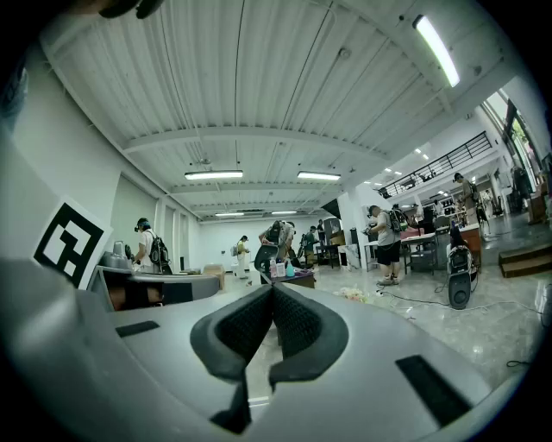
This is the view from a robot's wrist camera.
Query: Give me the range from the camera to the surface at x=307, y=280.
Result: 126 cm.
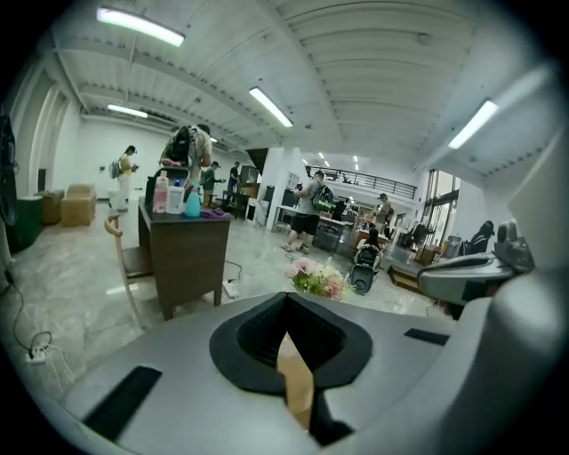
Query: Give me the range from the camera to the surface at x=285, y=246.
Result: 264 cm.
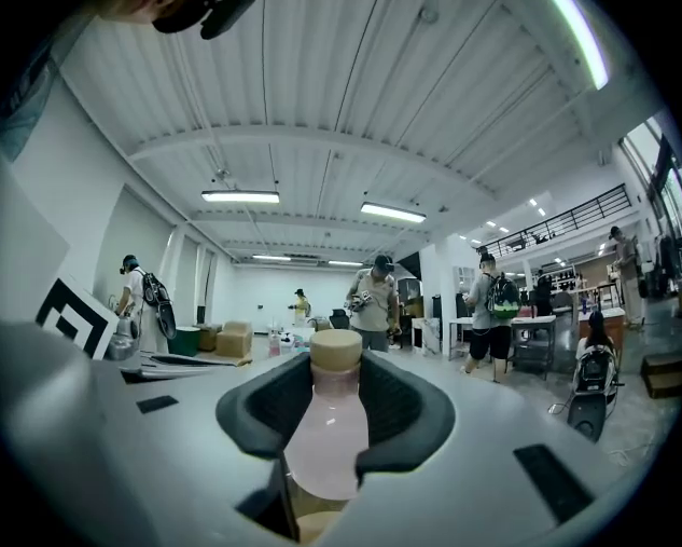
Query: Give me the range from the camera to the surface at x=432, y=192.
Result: 227 cm.
